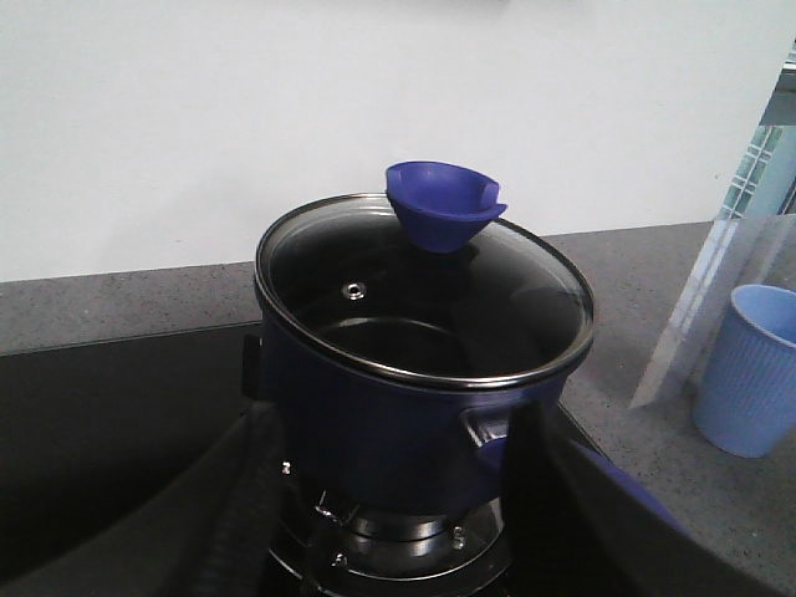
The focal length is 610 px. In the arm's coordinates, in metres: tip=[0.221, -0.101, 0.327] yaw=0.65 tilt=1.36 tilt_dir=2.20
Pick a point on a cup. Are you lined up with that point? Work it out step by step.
Cup: at (744, 409)
Spot straight below the gripper: below the picture
Gap right in the picture ≈ 0.263 m
Gap up in the picture ≈ 0.224 m
Picture right, in the arm's axes = (cos(yaw), sin(yaw)) = (cos(0.65), sin(0.65)) = (0.796, 0.605)
Picture up, in the arm's axes = (-sin(yaw), cos(yaw)) = (-0.605, 0.796)
Move = gap right × picture right + gap up × picture up = 0.263 × (0.796, 0.605) + 0.224 × (-0.605, 0.796) = (0.074, 0.337) m
Goal = tip + move = (0.221, -0.101) + (0.074, 0.337) = (0.295, 0.236) m
Length of the move = √(0.074² + 0.337²) = 0.345 m
Lined up (within 0.02 m)? 0.345 ≥ 0.02, so no
